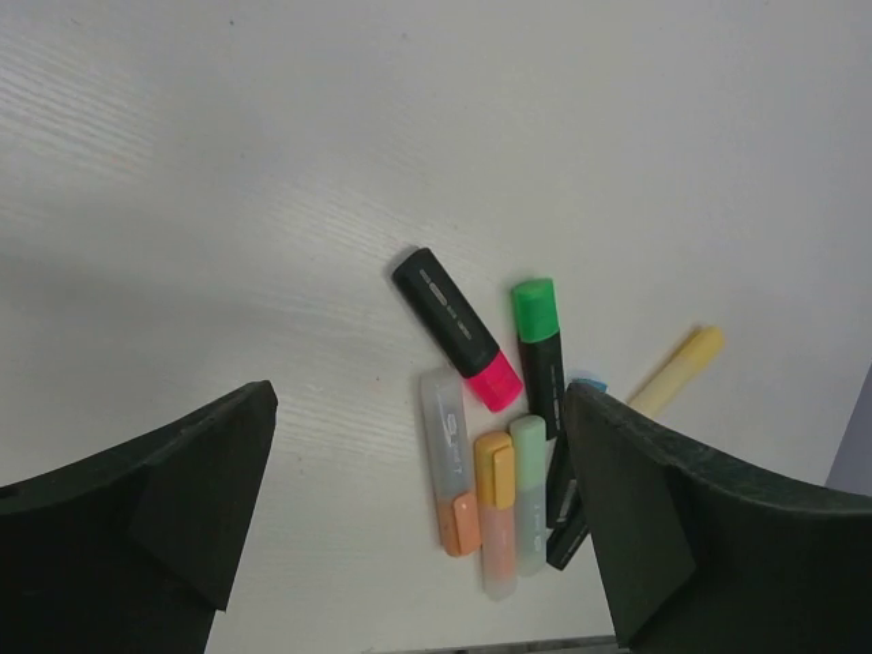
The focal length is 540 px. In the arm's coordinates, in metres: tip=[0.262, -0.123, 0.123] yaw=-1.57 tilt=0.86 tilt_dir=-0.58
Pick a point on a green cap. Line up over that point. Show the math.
Green cap: at (534, 308)
Spot straight below the gripper: (292, 327)
Gap right in the image ≈ 0.135 m
Gap up in the image ≈ -0.001 m
Image right, in the arm's axes = (cos(yaw), sin(yaw)) = (cos(-1.57), sin(-1.57)) = (0.001, -1.000)
Image up, in the arm's axes = (-sin(yaw), cos(yaw)) = (1.000, 0.001)
Move = gap right * image right + gap up * image up = 0.135 * (0.001, -1.000) + (-0.001) * (1.000, 0.001) = (-0.001, -0.135) m
New position = tip + move = (0.262, -0.123) + (-0.001, -0.135) = (0.261, -0.258) m
Length of the move = sqrt((-0.001)^2 + (-0.135)^2) = 0.135 m
Lined up to begin with (within 0.02 m)? 0.135 >= 0.02, so no
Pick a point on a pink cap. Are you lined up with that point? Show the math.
Pink cap: at (497, 382)
Spot straight below the gripper: (292, 327)
Gap right in the image ≈ 0.109 m
Gap up in the image ≈ -0.040 m
Image right, in the arm's axes = (cos(yaw), sin(yaw)) = (cos(-1.57), sin(-1.57)) = (0.001, -1.000)
Image up, in the arm's axes = (-sin(yaw), cos(yaw)) = (1.000, 0.001)
Move = gap right * image right + gap up * image up = 0.109 * (0.001, -1.000) + (-0.040) * (1.000, 0.001) = (-0.040, -0.109) m
New position = tip + move = (0.262, -0.123) + (-0.040, -0.109) = (0.222, -0.232) m
Length of the move = sqrt((-0.040)^2 + (-0.109)^2) = 0.116 m
Lined up (within 0.02 m)? 0.116 >= 0.02, so no
